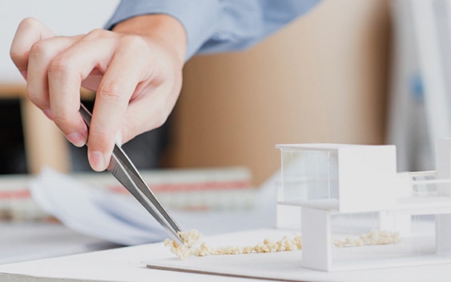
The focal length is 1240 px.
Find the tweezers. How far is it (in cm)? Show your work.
Pixel: (137, 184)
Opposite edges: (80, 105), (182, 244)
Size in pixels = √((182 - 80)² + (244 - 105)²) = 172 px
Actual size ≈ 9.5 cm
Depth = focal length · actual size / size in pixels = 1240 · 9.5 / 172 = 68.5 cm
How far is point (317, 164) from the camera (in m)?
0.626
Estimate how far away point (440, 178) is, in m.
0.674
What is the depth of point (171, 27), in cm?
92.1
